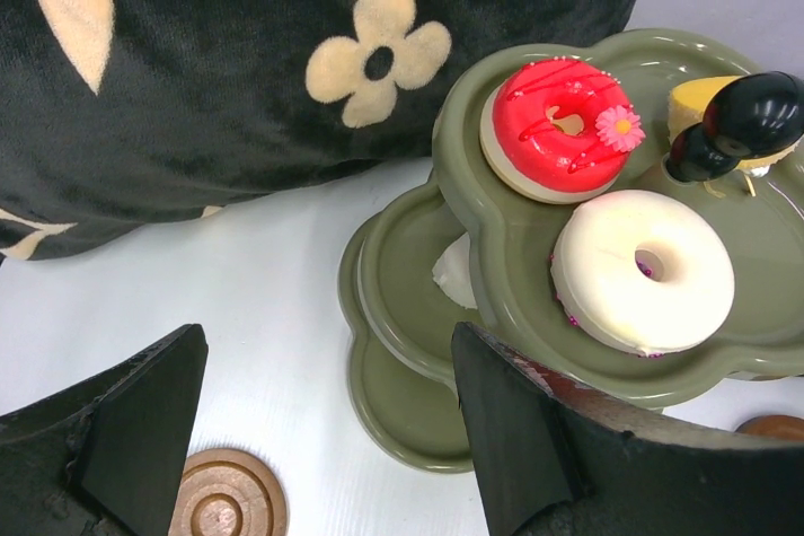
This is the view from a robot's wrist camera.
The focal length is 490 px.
Query: Going straight to the red donut located at (560, 132) from the yellow cake, does the wrist move toward the image's left or right side?
Result: left
Query: Placing cropped thumbnails of the yellow cake and the red donut located at (560, 132) side by side in their original left-to-right order, which would be at the right end, the red donut located at (560, 132) or the yellow cake?
Result: the yellow cake
Query: To move the white donut located at (654, 315) toward the frame edge it is already nearest, should the wrist yaw right or left?
Result: left
